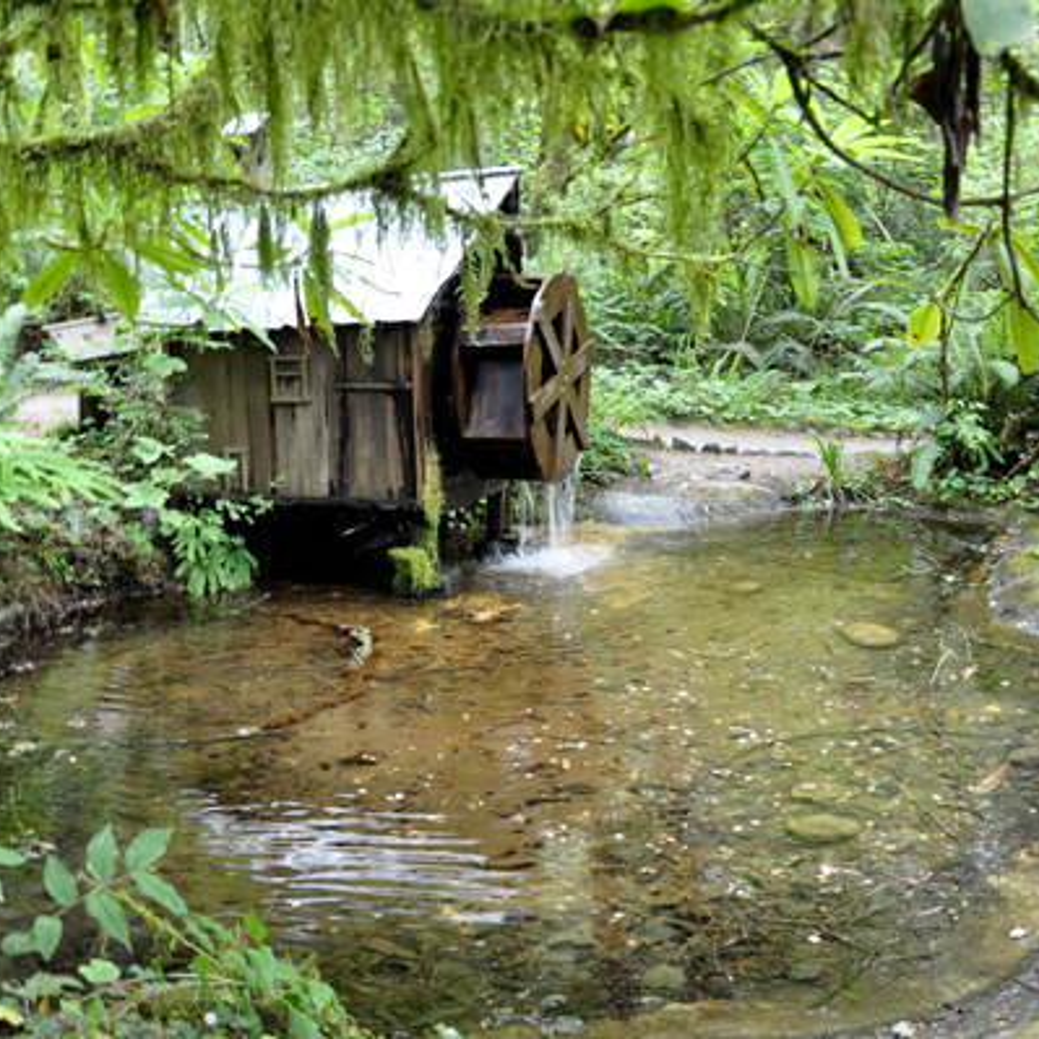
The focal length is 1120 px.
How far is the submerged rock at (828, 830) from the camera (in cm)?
501.6
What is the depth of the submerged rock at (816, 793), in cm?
539.8
